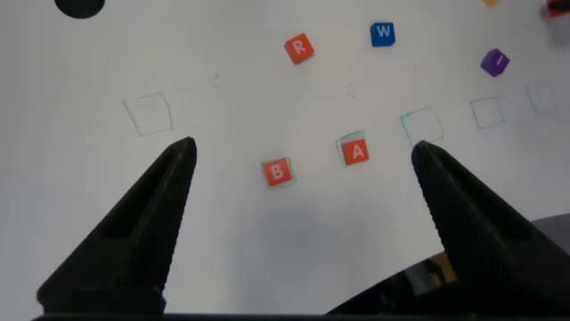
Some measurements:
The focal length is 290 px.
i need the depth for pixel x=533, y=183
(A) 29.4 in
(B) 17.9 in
(B)
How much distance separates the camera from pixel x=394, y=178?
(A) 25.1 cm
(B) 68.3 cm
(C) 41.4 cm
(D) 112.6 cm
(C)
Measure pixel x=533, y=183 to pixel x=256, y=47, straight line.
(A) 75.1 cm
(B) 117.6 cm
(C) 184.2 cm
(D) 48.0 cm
(D)
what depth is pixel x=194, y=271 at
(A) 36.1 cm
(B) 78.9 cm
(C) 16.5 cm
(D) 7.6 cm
(A)
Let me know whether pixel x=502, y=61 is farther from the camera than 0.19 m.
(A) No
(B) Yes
(B)
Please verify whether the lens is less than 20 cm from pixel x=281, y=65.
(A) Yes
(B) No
(B)
